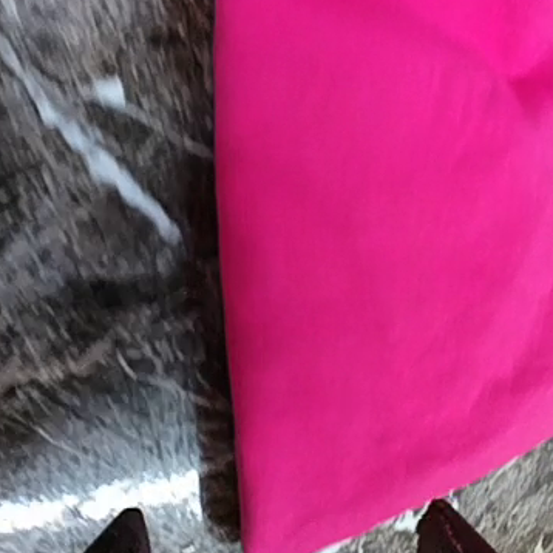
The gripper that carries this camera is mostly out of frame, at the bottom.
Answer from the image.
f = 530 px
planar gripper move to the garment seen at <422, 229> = right 4.2 cm and up 3.0 cm
